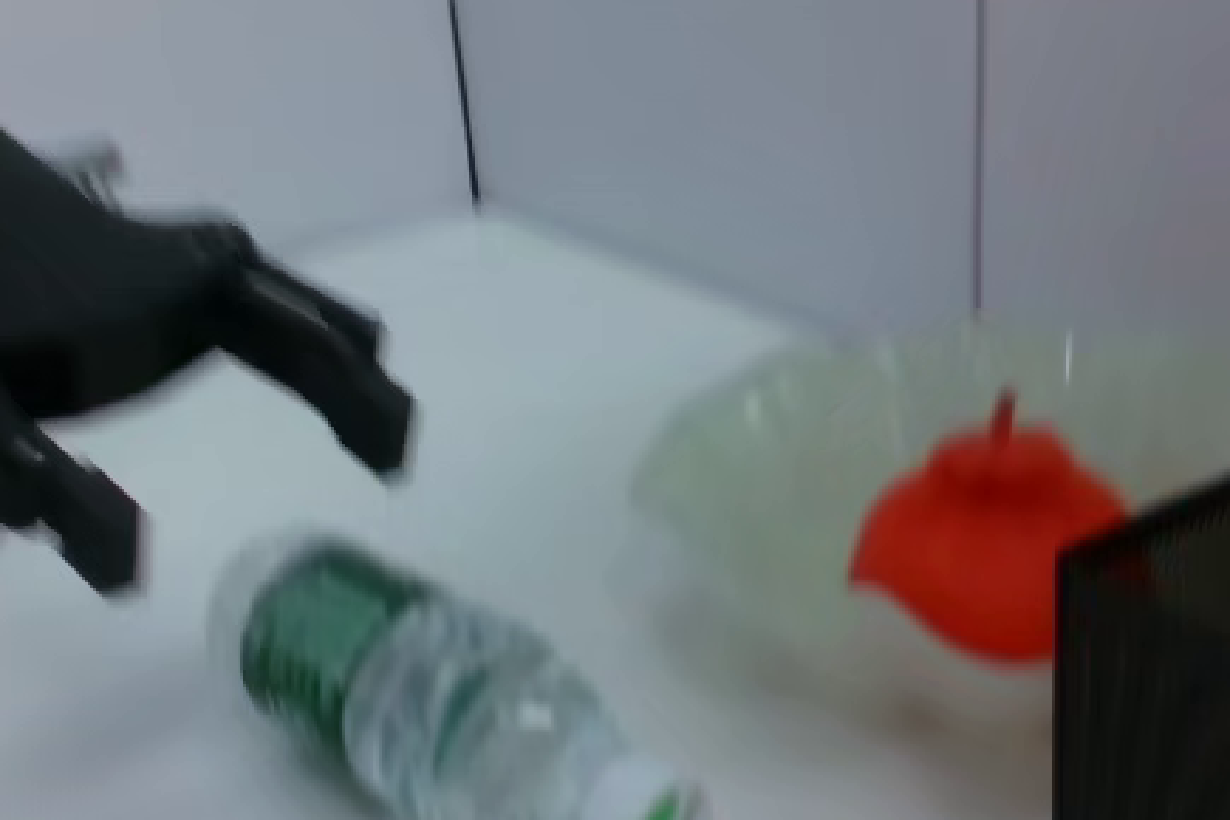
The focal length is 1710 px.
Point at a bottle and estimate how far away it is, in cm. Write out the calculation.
Position in the image: (448, 705)
Edges: (399, 815), (512, 622)
Apparent span = sqrt((512 - 399)**2 + (815 - 622)**2) = 224 px
Physical span ~ 6.1 cm
Depth = focal length * physical span / apparent span = 1710 * 6.1 / 224 = 46.6 cm
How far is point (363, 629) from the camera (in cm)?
47.5
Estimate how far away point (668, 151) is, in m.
0.842
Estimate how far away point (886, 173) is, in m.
0.709
